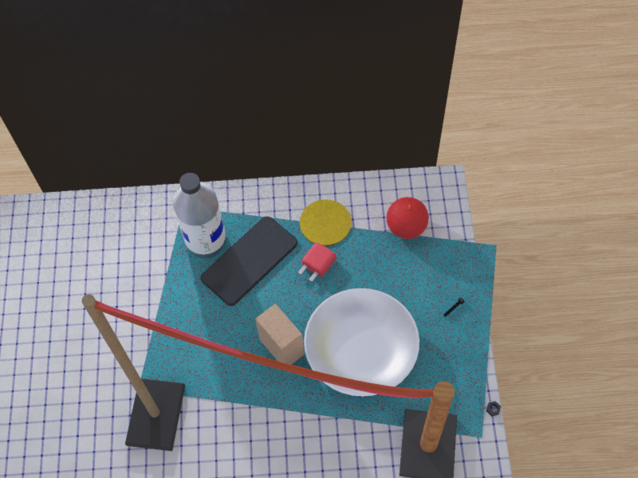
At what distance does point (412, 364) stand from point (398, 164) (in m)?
0.70

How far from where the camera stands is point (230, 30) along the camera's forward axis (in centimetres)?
163.8

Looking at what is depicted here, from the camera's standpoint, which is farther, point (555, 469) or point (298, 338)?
point (555, 469)

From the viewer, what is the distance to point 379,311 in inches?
59.80

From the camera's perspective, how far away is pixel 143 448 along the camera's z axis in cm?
144.0

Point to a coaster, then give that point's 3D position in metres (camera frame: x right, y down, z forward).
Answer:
(325,222), at (0.011, -0.027, 1.604)

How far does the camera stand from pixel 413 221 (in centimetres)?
154.0

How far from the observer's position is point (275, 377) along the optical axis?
148.5 centimetres

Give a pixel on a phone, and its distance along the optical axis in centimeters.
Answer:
(249, 260), 157.0 centimeters

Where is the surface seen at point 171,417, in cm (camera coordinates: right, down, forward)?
(-22.3, 27.0, 144.4)

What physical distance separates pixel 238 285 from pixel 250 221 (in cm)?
12.4

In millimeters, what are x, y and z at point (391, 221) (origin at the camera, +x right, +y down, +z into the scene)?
(117, -29, 1554)

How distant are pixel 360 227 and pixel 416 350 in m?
0.25

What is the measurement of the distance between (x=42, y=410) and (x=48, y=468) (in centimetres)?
9.2

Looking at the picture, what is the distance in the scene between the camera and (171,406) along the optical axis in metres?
1.45

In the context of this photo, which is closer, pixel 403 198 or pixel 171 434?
pixel 171 434

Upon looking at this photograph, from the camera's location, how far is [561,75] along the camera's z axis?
2561 mm

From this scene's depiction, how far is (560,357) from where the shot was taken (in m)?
2.20

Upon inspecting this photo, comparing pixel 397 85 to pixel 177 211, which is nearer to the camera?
pixel 177 211
